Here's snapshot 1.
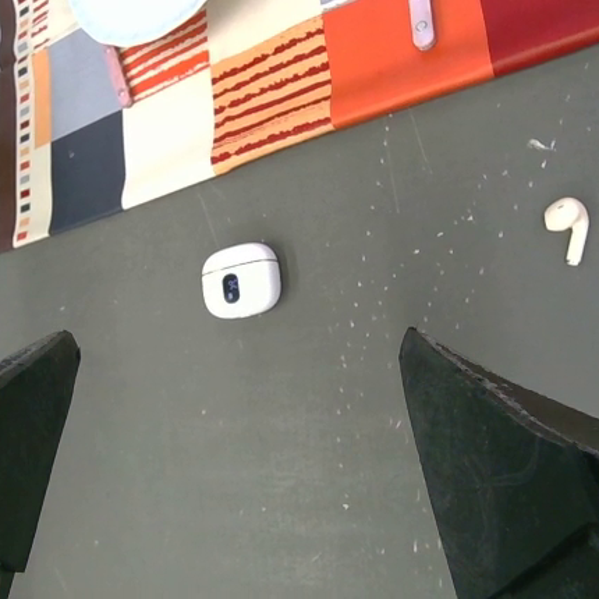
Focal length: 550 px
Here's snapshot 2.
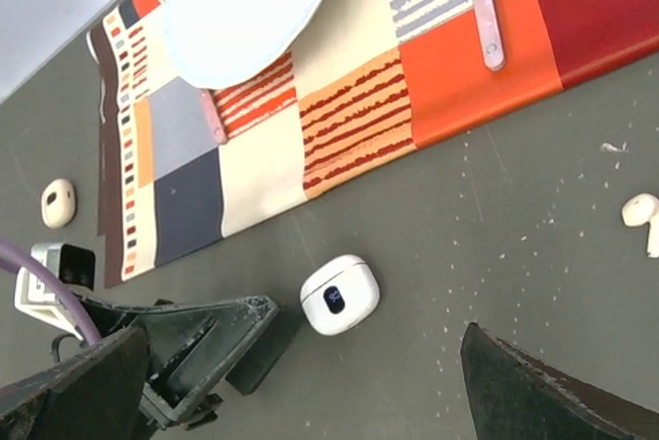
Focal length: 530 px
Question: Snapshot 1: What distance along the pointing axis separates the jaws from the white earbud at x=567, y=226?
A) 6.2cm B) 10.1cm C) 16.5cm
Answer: B) 10.1cm

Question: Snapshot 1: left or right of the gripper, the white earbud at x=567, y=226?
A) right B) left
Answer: A) right

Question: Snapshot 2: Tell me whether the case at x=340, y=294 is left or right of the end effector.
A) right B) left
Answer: A) right

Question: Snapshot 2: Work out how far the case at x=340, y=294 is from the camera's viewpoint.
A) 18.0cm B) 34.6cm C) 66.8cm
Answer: B) 34.6cm

